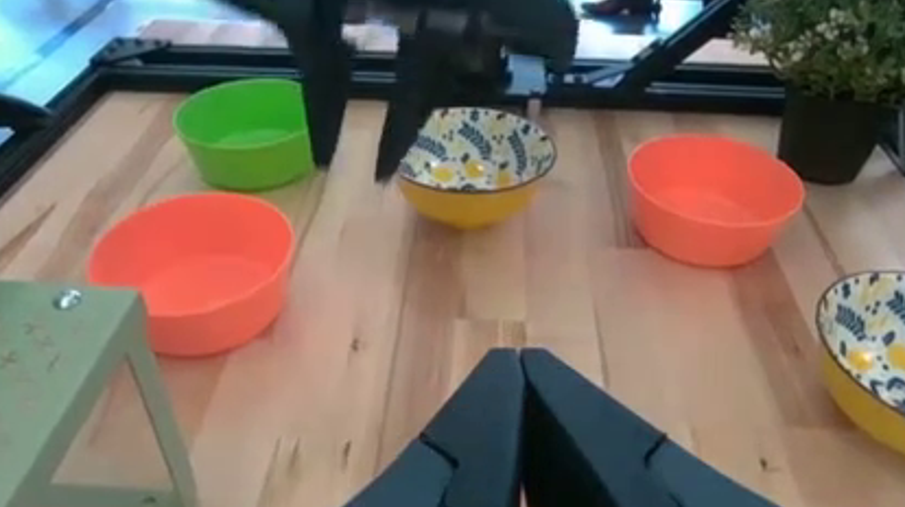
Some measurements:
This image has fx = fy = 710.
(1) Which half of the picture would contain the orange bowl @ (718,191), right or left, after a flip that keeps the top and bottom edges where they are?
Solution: Left
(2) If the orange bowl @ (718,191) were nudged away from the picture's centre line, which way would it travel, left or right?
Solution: Right
